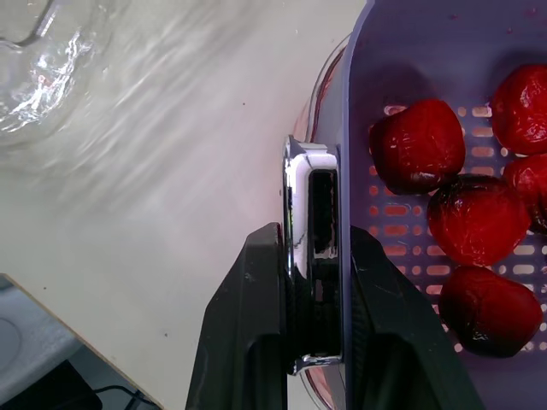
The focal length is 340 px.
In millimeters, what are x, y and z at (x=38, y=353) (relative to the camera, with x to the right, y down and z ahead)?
(-224, 139, 311)

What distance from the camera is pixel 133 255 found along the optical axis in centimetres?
17.6

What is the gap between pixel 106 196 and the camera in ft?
0.572

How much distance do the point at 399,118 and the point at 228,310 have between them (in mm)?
96

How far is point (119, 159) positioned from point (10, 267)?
0.078 metres

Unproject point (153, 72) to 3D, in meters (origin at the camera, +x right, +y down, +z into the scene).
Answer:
(-0.064, -0.070, 0.174)

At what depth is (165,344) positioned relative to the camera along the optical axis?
0.587 feet

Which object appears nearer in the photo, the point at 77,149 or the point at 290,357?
the point at 290,357

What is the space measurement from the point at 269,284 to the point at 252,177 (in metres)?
0.121

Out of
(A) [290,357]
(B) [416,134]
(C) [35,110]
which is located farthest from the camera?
(C) [35,110]

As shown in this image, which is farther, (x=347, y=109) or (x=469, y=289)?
(x=469, y=289)

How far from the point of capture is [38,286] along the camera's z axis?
0.171 m

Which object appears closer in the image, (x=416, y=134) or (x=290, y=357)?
(x=290, y=357)

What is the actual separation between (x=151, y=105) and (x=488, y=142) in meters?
0.161

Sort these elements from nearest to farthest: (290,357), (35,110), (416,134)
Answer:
(290,357), (416,134), (35,110)

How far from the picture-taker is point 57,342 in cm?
31.8

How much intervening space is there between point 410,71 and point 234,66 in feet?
0.316

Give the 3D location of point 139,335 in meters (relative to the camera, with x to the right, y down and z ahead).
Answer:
(-0.072, 0.069, 0.177)

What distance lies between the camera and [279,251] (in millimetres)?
76

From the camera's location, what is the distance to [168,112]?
177mm

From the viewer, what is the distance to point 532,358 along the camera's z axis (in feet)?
0.473

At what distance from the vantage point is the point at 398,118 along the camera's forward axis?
0.121 m

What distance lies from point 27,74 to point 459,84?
0.202 meters
